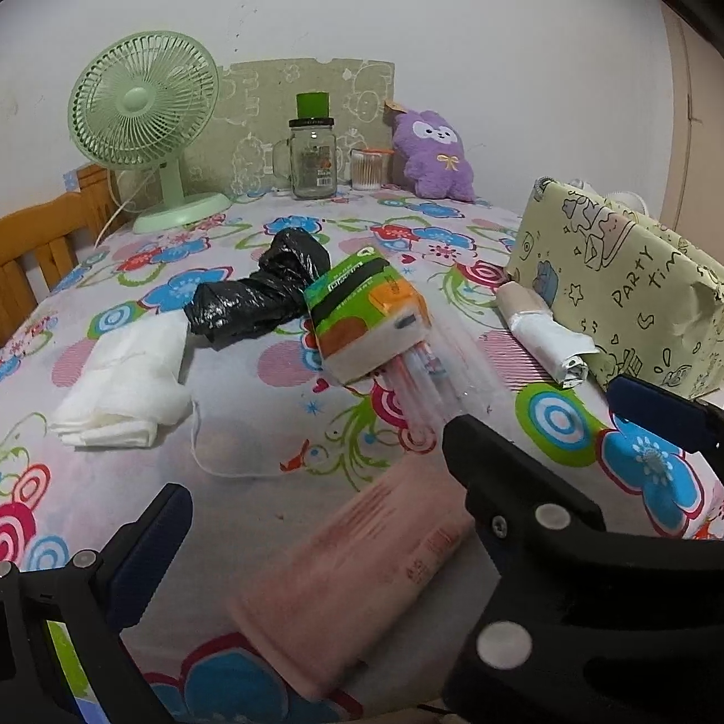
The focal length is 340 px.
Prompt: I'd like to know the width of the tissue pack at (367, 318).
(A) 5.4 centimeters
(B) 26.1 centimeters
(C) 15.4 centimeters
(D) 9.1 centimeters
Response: (A) 5.4 centimeters

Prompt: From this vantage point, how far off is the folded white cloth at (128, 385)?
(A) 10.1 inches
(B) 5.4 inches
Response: (B) 5.4 inches

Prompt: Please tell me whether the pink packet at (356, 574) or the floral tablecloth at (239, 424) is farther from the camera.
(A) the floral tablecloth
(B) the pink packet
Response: (A) the floral tablecloth

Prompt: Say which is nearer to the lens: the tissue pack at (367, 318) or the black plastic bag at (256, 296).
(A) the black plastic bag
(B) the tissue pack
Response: (B) the tissue pack

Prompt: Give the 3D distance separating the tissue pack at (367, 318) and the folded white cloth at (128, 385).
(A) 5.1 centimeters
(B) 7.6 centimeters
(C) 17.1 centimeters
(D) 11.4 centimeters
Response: (D) 11.4 centimeters

